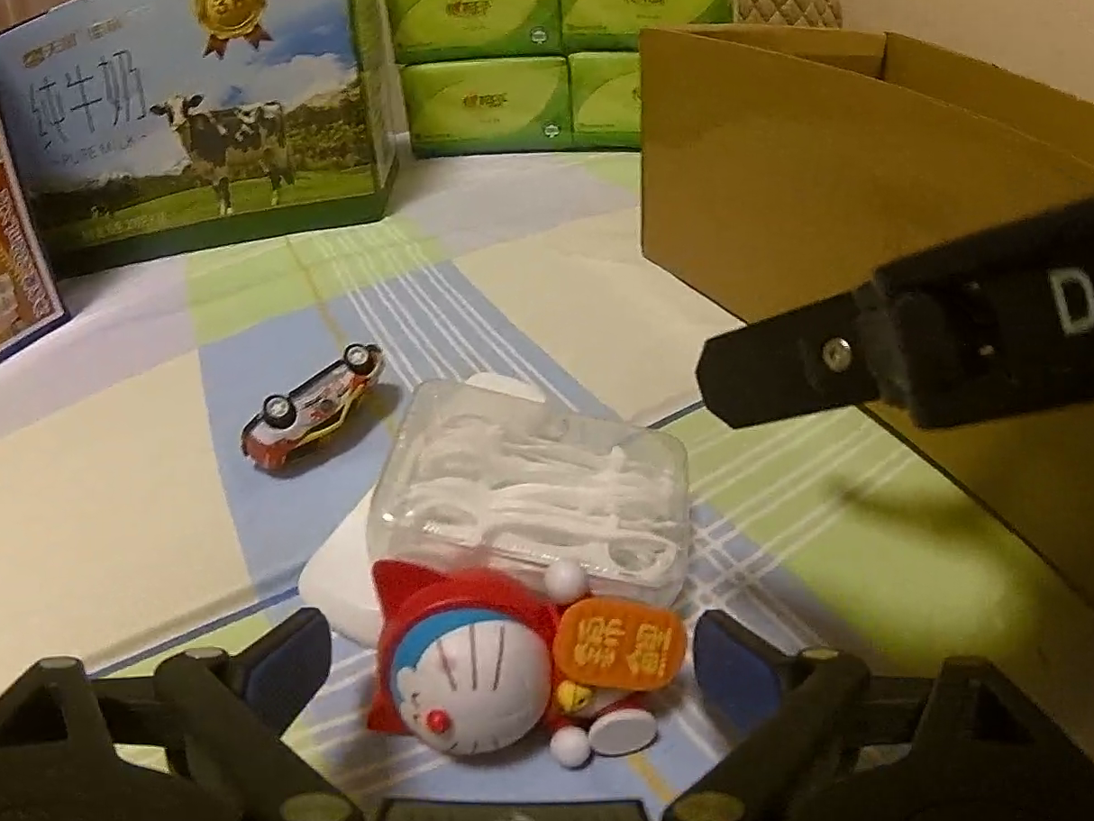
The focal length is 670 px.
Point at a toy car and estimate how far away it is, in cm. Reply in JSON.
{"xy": [297, 418], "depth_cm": 23.0}
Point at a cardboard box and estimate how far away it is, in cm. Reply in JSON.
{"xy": [798, 158], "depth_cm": 22.3}
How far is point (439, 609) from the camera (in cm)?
14.4
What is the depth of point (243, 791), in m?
0.06
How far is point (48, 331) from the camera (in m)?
0.35
